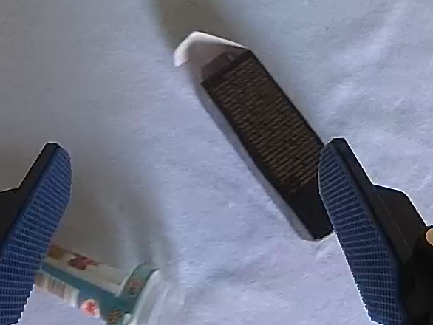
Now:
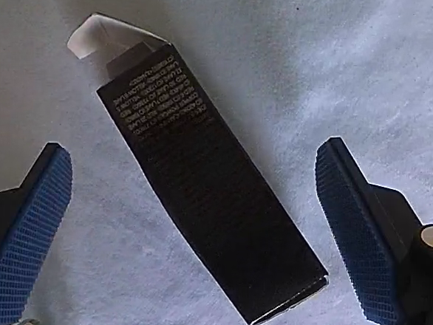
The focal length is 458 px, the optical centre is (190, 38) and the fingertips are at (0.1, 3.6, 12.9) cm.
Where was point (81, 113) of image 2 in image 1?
[176, 107]
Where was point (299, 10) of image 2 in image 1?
[328, 29]
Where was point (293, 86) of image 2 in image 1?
[328, 81]
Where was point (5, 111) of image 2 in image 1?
[114, 110]
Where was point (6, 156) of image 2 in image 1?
[116, 143]
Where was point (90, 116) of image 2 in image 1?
[184, 108]
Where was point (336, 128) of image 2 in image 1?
[358, 110]
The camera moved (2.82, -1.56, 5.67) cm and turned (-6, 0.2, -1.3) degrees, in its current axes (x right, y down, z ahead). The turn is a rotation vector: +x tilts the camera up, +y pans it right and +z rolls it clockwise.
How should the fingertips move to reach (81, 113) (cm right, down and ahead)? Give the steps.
Match in image 1: (176, 107)
Lens distortion: small
Without the rotation = (176, 107) rotated by (6, -0.2, 1.3) degrees = (174, 58)
Parallax in x = 174 - 81 = 93 px
Pixels from centre = 174 - 190 = -16 px
Depth = (focal length * move right - pixels from centre * move ahead) / parallax = (458 * 2.82 - (-16) * 5.67) / 93 = (1291.56 - (-90.72)) / 93 = 1382.28 / 93 = 14.9 cm
Right of the camera = (x - centre x) * depth / focal length = (81 - 190) * 14.9 / 458 = -3.5 cm
Down from the camera = (y - centre y) * depth / focal length = (113 - 38) * 14.9 / 458 = 2.4 cm
Offset = (right, down, depth) - fingertips = (-3.5, 2.4, 14.9) - (0.1, 3.6, 12.9) = (-3.6, -1.2, 2.0) cm
Would closing now pinch that exact spot? no
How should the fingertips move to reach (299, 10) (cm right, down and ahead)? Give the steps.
Match in image 1: (328, 29)
Lens distortion: too large to triangulate
Depth ≈ 15.0 cm
Right of the camera = (x - centre x) * depth / focal length = (299 - 190) * 15.0 / 458 = 3.6 cm
Down from the camera = (y - centre y) * depth / focal length = (10 - 38) * 15.0 / 458 = -0.9 cm
Offset = (right, down, depth) - fingertips = (3.6, -0.9, 15.0) - (0.1, 3.6, 12.9) = (3.5, -4.5, 2.1) cm
Would closing now pinch that exact spot? no
